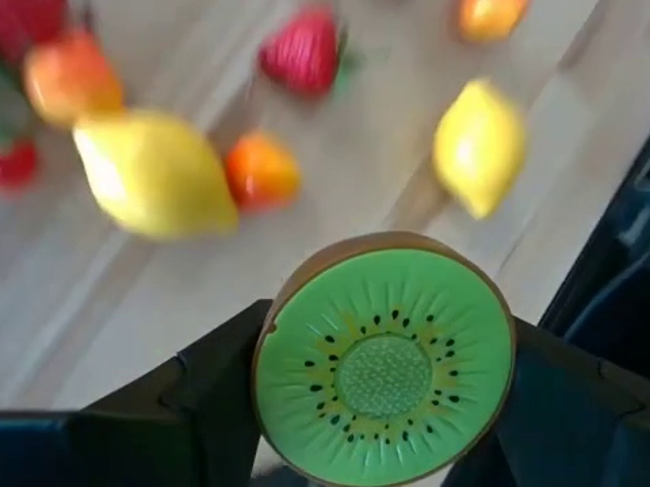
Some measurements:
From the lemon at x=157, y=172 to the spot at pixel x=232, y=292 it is 2.9 inches.
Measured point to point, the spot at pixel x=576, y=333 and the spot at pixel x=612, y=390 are 10.1 inches apart.
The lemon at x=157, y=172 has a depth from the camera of 5.8 inches.
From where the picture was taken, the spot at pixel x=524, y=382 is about 3.0 inches away.
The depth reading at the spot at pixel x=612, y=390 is 2.4 inches.
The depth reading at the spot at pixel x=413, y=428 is 3.3 inches.
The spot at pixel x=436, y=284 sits 3.0 inches from the camera.
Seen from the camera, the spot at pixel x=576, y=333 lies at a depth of 11.1 inches.
